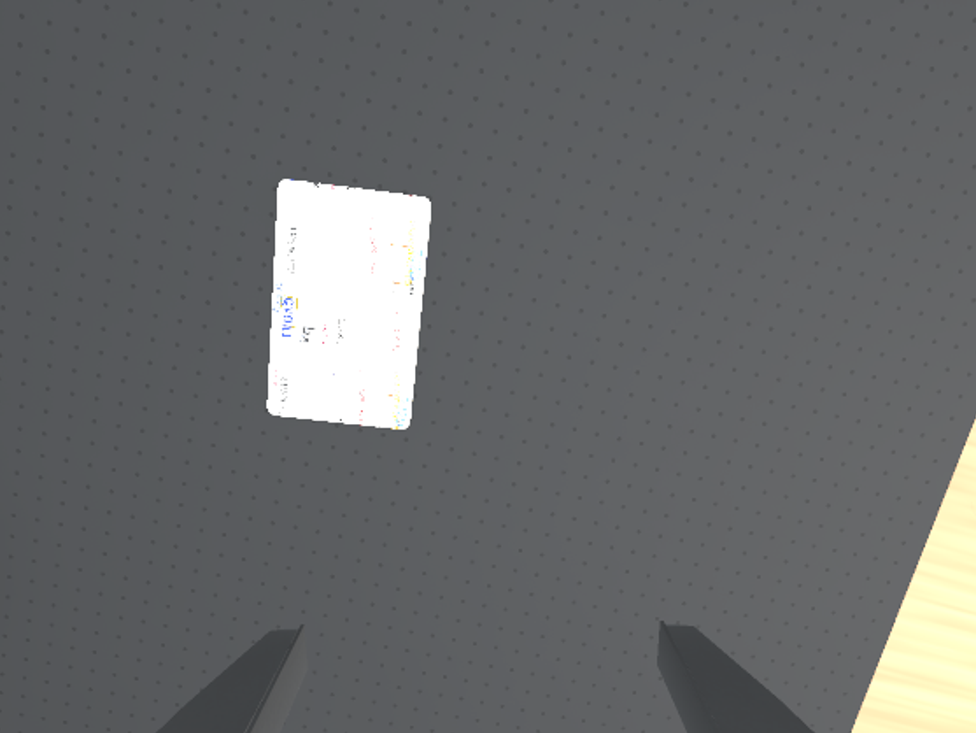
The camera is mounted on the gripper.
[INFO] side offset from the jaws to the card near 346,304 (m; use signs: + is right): -0.050
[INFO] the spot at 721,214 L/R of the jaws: right
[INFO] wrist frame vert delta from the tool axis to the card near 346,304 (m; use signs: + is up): 0.054
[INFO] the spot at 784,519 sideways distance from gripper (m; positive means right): 0.122
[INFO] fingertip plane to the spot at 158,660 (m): 0.107
